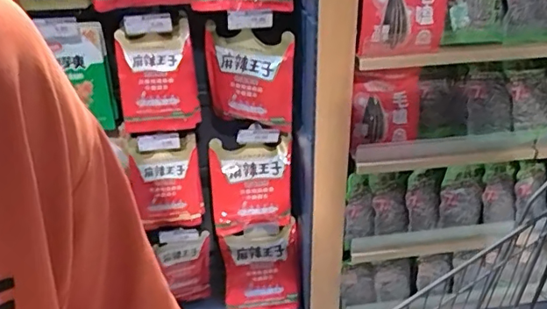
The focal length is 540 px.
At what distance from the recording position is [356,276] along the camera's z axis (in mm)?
1542

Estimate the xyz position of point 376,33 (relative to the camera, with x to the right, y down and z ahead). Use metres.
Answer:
(0.225, -0.263, 1.169)

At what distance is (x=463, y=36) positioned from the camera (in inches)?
49.30

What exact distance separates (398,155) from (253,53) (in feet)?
1.461

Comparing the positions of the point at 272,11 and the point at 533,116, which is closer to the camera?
the point at 272,11

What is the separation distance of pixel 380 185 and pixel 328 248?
247mm

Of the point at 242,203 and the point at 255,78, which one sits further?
the point at 242,203

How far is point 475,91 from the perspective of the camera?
4.474 ft

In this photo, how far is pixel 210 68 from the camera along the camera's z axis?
1.392 meters

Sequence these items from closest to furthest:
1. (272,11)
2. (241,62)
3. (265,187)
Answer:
1. (272,11)
2. (241,62)
3. (265,187)

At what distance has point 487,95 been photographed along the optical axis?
1.379 meters

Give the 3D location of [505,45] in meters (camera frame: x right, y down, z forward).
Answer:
(0.561, -0.264, 1.297)

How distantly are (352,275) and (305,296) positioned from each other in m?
0.167

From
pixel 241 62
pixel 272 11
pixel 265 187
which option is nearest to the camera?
pixel 272 11

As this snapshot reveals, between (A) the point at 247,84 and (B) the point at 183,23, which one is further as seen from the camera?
(A) the point at 247,84

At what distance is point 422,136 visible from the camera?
1371 millimetres

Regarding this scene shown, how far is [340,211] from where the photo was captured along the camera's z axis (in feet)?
4.716

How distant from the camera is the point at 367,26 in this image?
116.9cm

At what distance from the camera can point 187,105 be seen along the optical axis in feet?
4.670

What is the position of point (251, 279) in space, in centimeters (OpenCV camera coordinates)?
(-7.0, 38.9, 166.8)

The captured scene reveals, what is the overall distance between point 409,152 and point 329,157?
0.203m

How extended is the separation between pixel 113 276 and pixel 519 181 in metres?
1.417

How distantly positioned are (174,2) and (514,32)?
0.807 m
